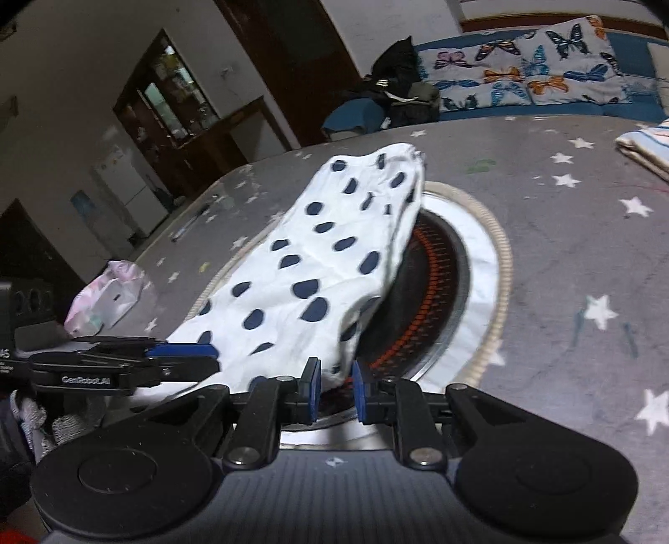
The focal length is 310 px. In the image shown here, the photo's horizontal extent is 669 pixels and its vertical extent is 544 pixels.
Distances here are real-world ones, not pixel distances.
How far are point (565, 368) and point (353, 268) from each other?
170 mm

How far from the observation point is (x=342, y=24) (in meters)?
1.545

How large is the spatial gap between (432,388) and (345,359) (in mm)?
55

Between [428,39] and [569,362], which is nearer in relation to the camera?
[569,362]

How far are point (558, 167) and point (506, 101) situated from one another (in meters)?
1.335

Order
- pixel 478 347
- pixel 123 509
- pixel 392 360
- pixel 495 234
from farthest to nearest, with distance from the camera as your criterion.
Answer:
pixel 495 234, pixel 392 360, pixel 478 347, pixel 123 509

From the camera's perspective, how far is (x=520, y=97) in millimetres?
1081

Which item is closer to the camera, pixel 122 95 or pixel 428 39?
pixel 428 39

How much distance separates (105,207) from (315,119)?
3389 millimetres

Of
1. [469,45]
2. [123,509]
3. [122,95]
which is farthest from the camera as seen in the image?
[122,95]

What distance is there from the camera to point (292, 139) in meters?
2.674

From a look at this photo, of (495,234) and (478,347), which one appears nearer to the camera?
(478,347)

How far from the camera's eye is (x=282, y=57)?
206.4 centimetres

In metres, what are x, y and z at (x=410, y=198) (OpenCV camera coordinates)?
(0.072, -0.086, 0.283)

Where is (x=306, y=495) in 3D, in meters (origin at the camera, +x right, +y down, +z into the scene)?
(-0.005, 0.036, 0.046)

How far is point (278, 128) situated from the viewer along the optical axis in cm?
261.1

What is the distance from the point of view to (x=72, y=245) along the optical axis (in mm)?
3199

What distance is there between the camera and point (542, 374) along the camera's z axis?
0.427 feet

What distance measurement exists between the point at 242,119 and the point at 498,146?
2557mm

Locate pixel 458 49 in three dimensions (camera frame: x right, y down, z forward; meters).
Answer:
(0.670, -1.302, 1.214)

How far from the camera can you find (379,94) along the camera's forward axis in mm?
1314

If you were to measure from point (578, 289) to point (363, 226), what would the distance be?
0.627 feet

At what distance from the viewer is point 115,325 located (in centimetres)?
43.1
